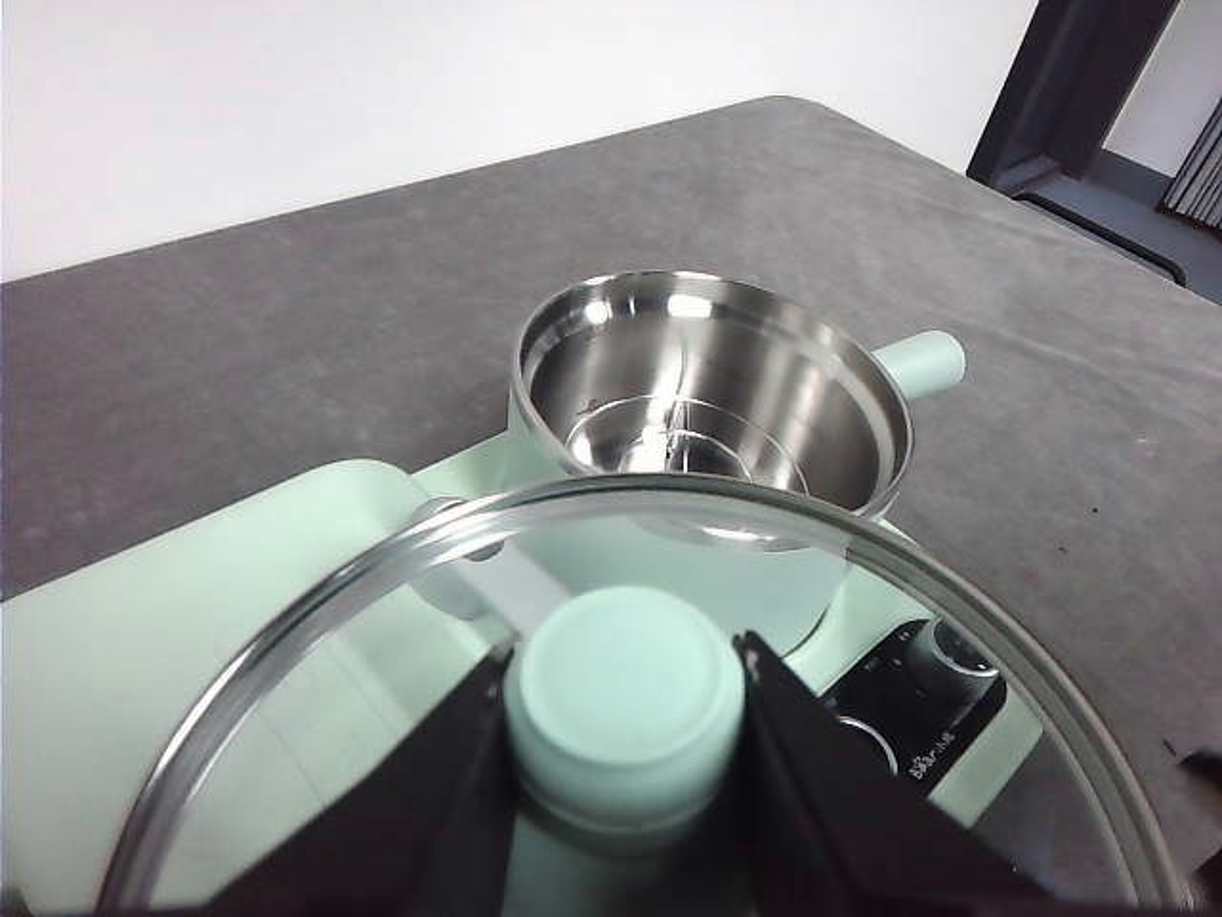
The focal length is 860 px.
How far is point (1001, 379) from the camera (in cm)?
63.7
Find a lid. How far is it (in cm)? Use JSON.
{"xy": [625, 759], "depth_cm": 9.7}
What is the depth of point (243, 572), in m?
0.309
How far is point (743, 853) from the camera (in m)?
0.099
